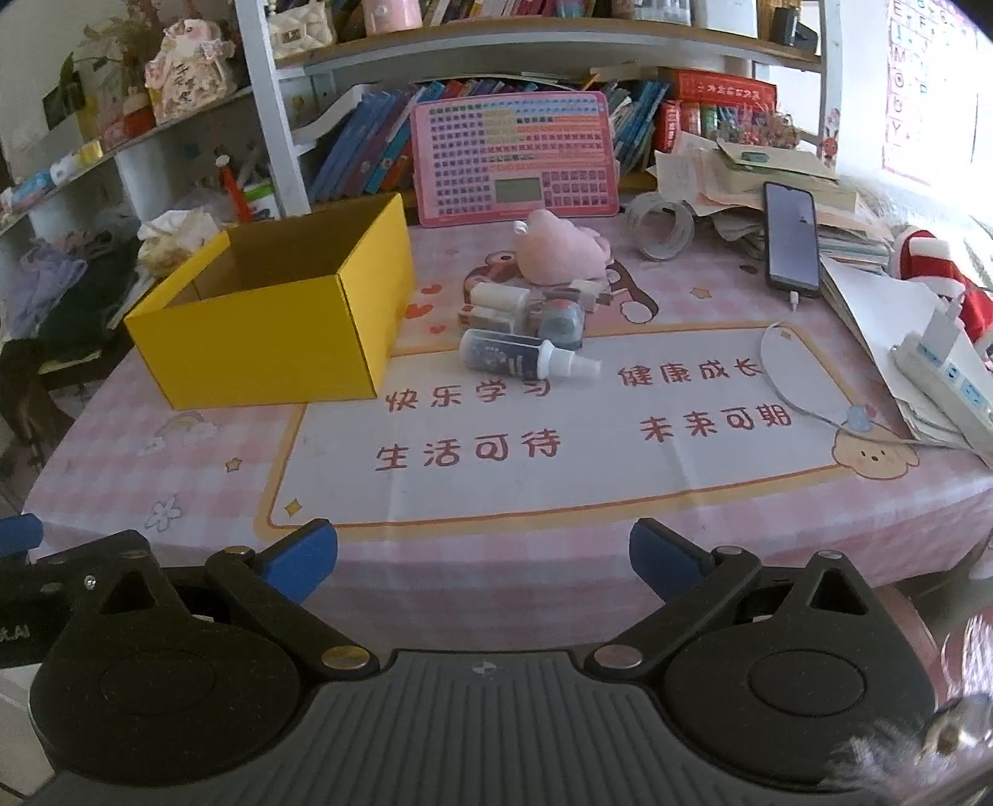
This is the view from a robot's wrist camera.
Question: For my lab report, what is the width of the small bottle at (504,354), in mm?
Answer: Approximately 34 millimetres.

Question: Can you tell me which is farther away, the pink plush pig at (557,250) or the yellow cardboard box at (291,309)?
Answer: It would be the pink plush pig.

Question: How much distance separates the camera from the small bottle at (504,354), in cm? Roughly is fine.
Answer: Maybe 38 centimetres.

